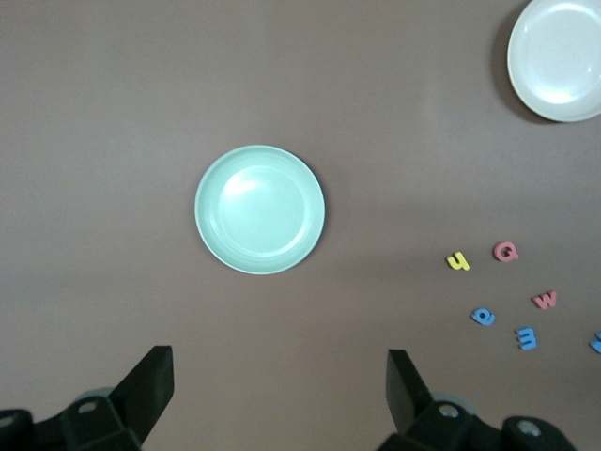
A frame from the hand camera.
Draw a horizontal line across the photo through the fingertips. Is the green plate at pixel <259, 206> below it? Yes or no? no
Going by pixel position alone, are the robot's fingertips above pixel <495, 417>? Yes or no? yes
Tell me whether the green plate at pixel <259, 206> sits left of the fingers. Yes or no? yes
